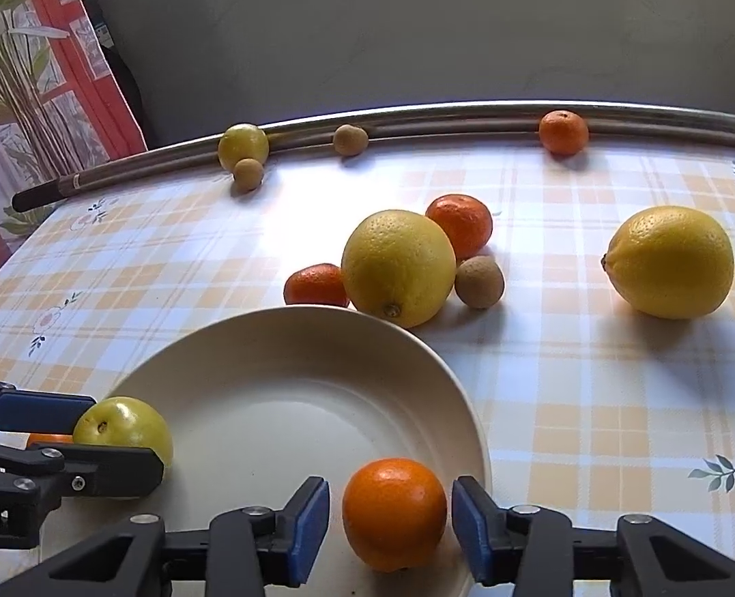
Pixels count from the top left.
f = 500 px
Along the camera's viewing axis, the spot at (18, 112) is 29 in out.
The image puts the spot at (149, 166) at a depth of 20 in.
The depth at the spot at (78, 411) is 8 in.
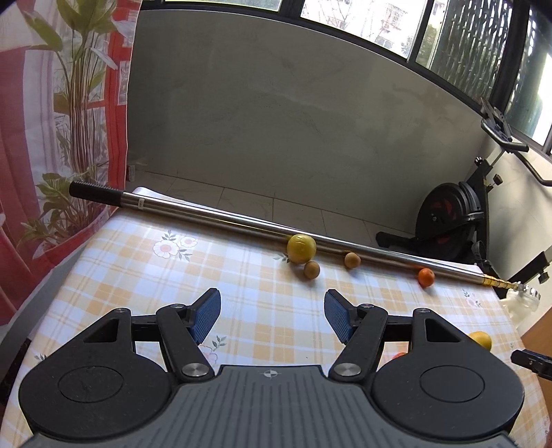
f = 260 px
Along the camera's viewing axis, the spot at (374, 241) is 57 in out.
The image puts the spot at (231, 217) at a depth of 17 in.
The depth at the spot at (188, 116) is 48 in.
